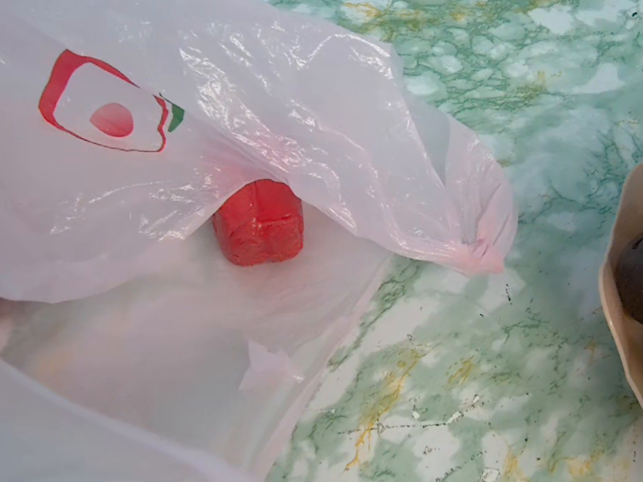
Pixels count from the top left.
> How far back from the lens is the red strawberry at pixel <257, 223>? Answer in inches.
That's 11.8 inches.
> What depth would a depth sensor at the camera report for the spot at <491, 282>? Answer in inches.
12.8 inches.
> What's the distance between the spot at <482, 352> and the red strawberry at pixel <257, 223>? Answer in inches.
roughly 6.0 inches
